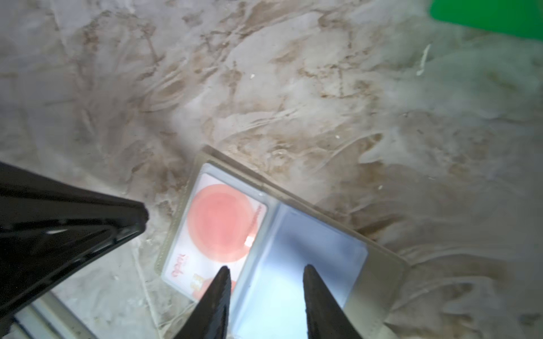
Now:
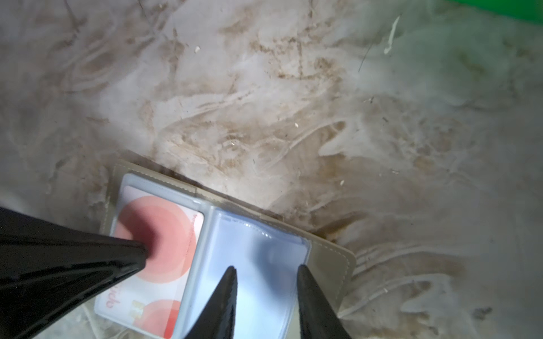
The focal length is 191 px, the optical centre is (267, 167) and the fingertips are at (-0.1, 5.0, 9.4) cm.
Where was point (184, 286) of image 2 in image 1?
[241, 268]
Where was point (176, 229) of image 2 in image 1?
[240, 216]
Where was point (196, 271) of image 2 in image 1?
[255, 256]
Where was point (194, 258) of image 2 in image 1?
[254, 244]
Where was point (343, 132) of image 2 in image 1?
[381, 142]
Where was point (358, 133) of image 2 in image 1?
[394, 143]
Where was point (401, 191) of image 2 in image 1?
[438, 196]
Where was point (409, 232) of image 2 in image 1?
[447, 234]
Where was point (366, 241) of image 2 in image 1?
[405, 241]
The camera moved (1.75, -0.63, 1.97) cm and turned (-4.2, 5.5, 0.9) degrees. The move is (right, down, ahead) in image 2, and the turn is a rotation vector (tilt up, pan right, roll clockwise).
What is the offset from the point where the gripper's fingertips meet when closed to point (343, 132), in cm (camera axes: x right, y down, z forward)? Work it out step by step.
Match in image 1: (381, 142)
Lens distortion: small
Corrected for the turn = (381, 142) rotated by (4.2, -5.5, -0.9) degrees = (358, 128)
Shift in x = 358 - 343 = 15 px
Pixels from centre = 358 - 267 = 91 px
Depth = (focal length * move right - pixels from centre * move ahead) / shift = (191 * 1.75 - 91 * 1.97) / 15 = (334.25 - 179.27) / 15 = 154.98 / 15 = 10.3 cm
Right of the camera = (x - centre x) * depth / focal length = (343 - 267) * 10.3 / 191 = 4.1 cm
Down from the camera = (y - centre y) * depth / focal length = (132 - 167) * 10.3 / 191 = -1.9 cm
From the fingertips = (right, down, depth) - fingertips = (4.1, -1.9, 10.3) - (-0.1, 5.0, 9.4) = (4.2, -6.9, 0.9) cm
Between the fingers? no
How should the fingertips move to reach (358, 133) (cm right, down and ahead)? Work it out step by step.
Match in image 1: (394, 143)
Lens distortion: small
Corrected for the turn = (394, 143) rotated by (4.2, -5.5, -0.9) degrees = (370, 129)
Shift in x = 370 - 358 = 12 px
Pixels from centre = 370 - 267 = 103 px
Depth = (focal length * move right - pixels from centre * move ahead) / shift = (191 * 1.75 - 103 * 1.97) / 12 = (334.25 - 202.91) / 12 = 131.34 / 12 = 10.9 cm
Right of the camera = (x - centre x) * depth / focal length = (358 - 267) * 10.9 / 191 = 5.2 cm
Down from the camera = (y - centre y) * depth / focal length = (133 - 167) * 10.9 / 191 = -1.9 cm
From the fingertips = (right, down, depth) - fingertips = (5.2, -1.9, 10.9) - (-0.1, 5.0, 9.4) = (5.3, -6.9, 1.5) cm
Between the fingers? no
